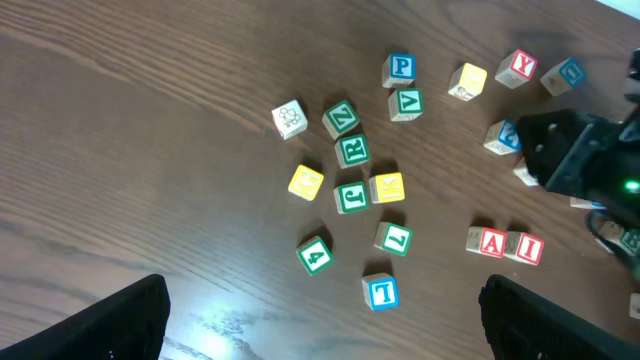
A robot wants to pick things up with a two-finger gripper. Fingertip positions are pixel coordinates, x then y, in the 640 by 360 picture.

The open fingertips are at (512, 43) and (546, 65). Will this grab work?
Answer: No

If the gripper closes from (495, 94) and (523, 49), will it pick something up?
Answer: Yes

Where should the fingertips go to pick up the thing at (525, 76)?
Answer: [[495, 90], [511, 48]]

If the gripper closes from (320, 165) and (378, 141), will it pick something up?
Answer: Yes

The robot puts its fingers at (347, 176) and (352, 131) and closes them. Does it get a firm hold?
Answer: No

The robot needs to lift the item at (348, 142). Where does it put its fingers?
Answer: [[328, 160], [371, 148]]

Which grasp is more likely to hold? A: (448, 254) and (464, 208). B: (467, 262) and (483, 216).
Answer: B

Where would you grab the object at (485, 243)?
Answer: [[477, 264], [487, 219]]

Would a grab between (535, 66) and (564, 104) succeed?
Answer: Yes

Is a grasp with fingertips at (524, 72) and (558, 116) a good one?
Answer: No

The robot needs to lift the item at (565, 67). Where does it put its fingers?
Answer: [[537, 67], [567, 101]]

